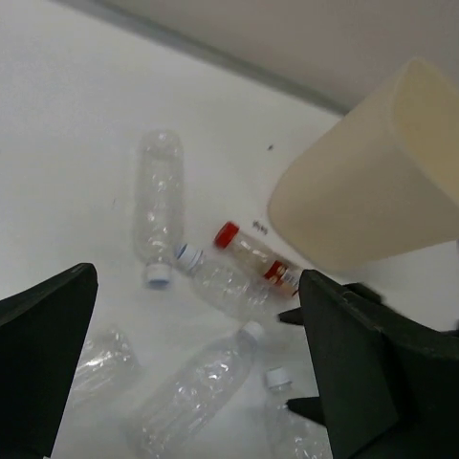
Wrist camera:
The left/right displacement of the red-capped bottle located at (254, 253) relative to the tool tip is 0.066 meters right.
